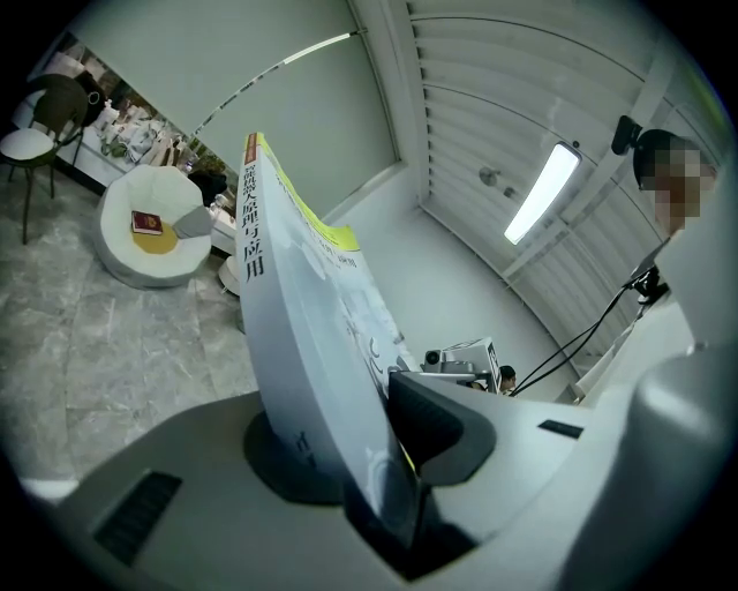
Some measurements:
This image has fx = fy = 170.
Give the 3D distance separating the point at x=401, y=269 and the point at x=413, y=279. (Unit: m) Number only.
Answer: 0.27
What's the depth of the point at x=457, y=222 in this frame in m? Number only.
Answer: 2.72
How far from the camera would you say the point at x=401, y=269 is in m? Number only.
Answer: 2.89
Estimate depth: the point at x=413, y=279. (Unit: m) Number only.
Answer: 2.80
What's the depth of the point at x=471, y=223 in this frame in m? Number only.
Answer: 2.49
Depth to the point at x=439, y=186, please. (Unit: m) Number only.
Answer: 2.49
